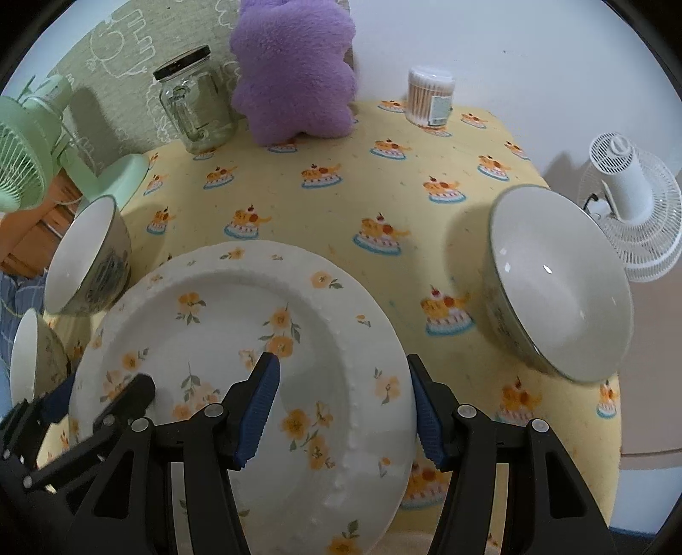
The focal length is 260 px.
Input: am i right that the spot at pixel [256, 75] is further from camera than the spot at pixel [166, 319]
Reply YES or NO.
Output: YES
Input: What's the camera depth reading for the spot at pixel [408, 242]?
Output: approx. 19.5 centimeters
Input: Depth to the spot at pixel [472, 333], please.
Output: approx. 16.2 centimeters
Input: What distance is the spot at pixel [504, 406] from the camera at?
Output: approx. 13.9 centimeters
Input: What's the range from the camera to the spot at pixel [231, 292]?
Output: approx. 14.6 centimeters
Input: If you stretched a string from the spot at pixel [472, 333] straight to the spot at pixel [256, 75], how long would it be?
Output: approx. 30.7 centimeters
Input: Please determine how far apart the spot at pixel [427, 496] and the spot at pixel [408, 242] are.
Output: approx. 18.1 centimeters
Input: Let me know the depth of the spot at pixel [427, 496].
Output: approx. 12.1 centimeters
